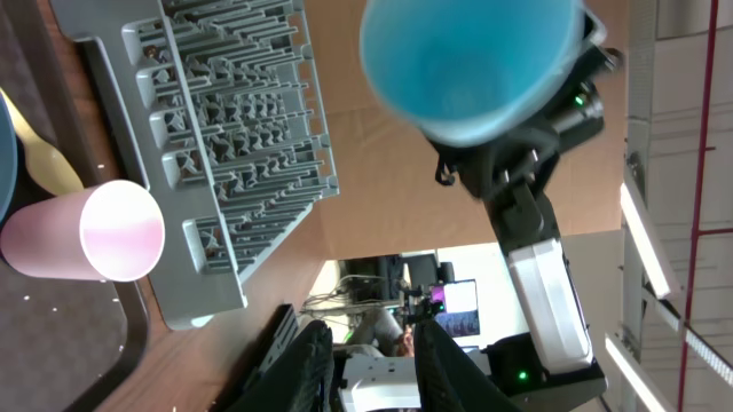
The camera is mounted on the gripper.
[request] I need to line up with the pink cup at (57, 234). How far sideways in meters? A rough figure will do. Just the number. Use signs: + is right.
[reply] -0.21
[request] Sideways distance, fingertips to the yellow spoon at (52, 172) in meters? A rough figure will do. Just the number. Count right as positive.
[reply] -0.26
[request] The black tray at (72, 322) sits on which side of the fingers, left or right?
[reply] left
